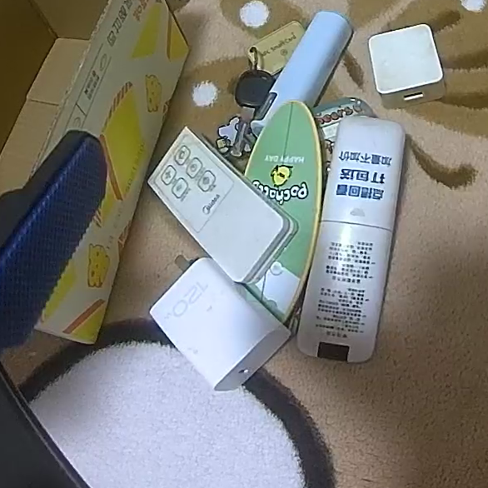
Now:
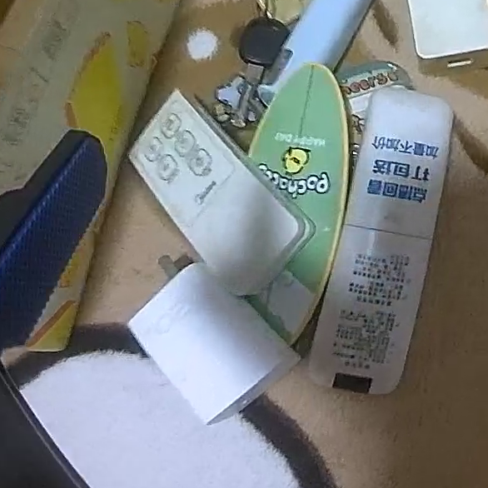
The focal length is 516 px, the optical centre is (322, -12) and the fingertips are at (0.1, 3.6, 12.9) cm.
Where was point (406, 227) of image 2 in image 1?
[368, 220]
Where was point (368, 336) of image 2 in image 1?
[343, 309]
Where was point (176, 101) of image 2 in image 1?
[185, 136]
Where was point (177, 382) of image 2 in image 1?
[190, 355]
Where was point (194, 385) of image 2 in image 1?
[203, 356]
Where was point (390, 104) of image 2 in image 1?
[353, 127]
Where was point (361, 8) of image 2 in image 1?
[332, 58]
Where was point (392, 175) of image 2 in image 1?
[355, 180]
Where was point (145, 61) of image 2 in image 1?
[159, 107]
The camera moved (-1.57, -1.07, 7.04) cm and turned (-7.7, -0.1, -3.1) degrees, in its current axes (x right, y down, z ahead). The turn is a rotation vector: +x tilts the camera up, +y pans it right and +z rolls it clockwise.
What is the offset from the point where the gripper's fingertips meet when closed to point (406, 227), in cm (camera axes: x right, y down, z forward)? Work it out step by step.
In image 1: (368, 220)
Lens distortion: large, but it mostly cancels out here
With the camera's turn undone = (368, 220) rotated by (7.7, 0.1, 3.1) degrees = (356, 143)
Shift in y = 143 - 227 = -84 px
Pixels from centre = 143 - (-12) = 155 px
Depth = (focal length × move down - pixels from centre × move ahead) / shift = (516 × (-1.07) - 155 × 7.04) / (-84) = (-552.12 - 1091.2) / (-84) = -1643.32 / (-84) = 19.6 cm
Right of the camera ≈ 3.5 cm
Down from the camera ≈ 10.0 cm
Offset = (right, down, depth) - fingertips = (3.5, 10.0, 19.6) - (0.1, 3.6, 12.9) = (3.4, 6.4, 6.7) cm
If I closed now, would that point be between the fingertips? no
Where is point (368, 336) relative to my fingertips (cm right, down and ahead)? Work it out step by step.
In image 1: (343, 309)
Lens distortion: large, but it mostly cancels out here
With the camera's turn undone = (343, 309) rotated by (7.7, 0.1, 3.1) degrees = (328, 220)
Shift in y = 220 - 336 = -116 px
Pixels from centre = 220 - (-12) = 232 px
Depth = (focal length × move down - pixels from centre × move ahead) / shift = (516 × (-1.07) - 232 × 7.04) / (-116) = (-552.12 - 1633.28) / (-116) = -2185.4 / (-116) = 18.8 cm
Right of the camera ≈ 2.0 cm
Down from the camera ≈ 15.3 cm
Offset = (right, down, depth) - fingertips = (2.0, 15.3, 18.8) - (0.1, 3.6, 12.9) = (1.9, 11.7, 5.9) cm
If I closed now, would that point be between the fingertips? no
